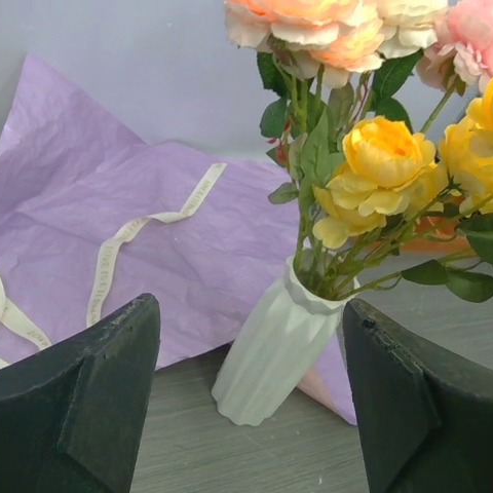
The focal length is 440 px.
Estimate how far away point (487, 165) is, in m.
0.229
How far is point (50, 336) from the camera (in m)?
0.505
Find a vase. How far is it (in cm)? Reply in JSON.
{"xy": [291, 324], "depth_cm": 39.4}
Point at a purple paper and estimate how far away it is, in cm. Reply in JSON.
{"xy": [79, 179], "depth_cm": 70.6}
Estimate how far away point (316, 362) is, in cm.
62.0
